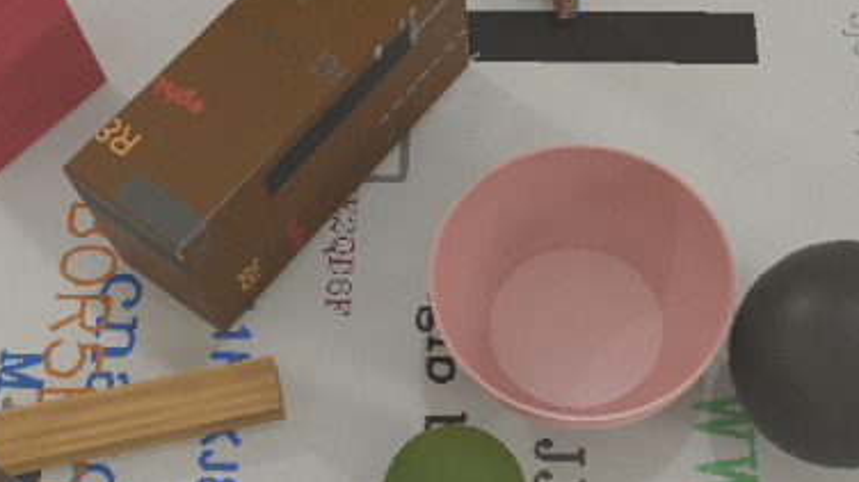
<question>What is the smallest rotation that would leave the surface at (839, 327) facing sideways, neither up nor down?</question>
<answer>Roughly 69 degrees.</answer>
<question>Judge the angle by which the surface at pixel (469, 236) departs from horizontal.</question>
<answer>Roughly 69 degrees.</answer>
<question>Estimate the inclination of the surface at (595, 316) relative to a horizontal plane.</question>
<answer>Roughly 0 degrees.</answer>
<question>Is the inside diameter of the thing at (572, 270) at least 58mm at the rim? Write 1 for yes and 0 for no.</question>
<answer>1</answer>
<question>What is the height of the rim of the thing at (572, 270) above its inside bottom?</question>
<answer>Roughly 35mm.</answer>
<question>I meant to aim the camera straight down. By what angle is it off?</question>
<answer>Roughly 28 degrees.</answer>
